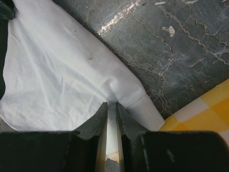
extra camera distance the surface at 113,146 compared to the surface at 151,55:
3.3 cm.
the white cloth seen at 53,71 depth (from camera):
16.1 cm.
farther from lens, the surface at 114,124 or the surface at 23,91:
The surface at 23,91.
the surface at 81,36 depth:
13.0 cm.
the surface at 23,91 distance from the white cloth seen at 53,71:
6.7 cm.
